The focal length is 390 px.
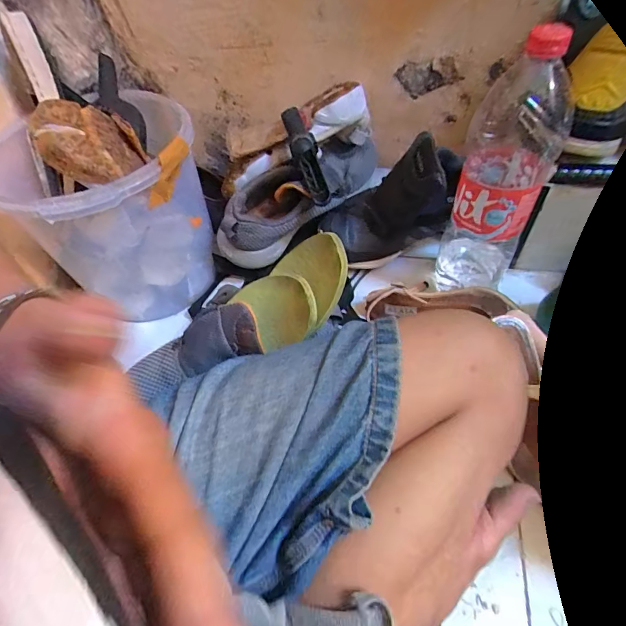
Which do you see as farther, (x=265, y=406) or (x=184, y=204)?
(x=184, y=204)

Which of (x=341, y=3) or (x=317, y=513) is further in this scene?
(x=341, y=3)

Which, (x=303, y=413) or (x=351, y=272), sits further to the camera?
(x=351, y=272)

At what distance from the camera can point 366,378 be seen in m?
0.29

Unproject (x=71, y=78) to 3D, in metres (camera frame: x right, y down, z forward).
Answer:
(-0.355, -0.345, 0.576)

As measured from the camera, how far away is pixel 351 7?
0.51 m

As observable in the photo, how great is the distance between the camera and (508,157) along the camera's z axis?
43.1cm

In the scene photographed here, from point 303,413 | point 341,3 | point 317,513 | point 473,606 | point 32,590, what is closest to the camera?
point 32,590

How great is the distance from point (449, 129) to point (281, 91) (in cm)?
27.3

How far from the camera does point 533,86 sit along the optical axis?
13.73 inches

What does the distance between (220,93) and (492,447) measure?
633 millimetres

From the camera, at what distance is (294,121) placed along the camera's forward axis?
51.8 centimetres

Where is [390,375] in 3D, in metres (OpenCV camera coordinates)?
(0.058, 0.046, 0.291)

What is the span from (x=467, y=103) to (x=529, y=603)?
1.971ft

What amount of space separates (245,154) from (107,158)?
0.20 metres

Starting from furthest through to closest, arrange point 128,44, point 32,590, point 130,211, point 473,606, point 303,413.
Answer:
point 128,44
point 130,211
point 473,606
point 303,413
point 32,590

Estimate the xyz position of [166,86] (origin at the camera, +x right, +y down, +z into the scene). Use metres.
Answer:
(-0.236, -0.365, 0.631)

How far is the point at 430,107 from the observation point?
0.58 metres

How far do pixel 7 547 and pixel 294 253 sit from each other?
0.37m

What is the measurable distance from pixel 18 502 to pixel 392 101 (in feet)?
2.10

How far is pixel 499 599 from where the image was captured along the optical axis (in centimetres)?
35.7

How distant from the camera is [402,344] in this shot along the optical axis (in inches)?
11.98

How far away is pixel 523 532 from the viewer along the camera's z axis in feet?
1.24
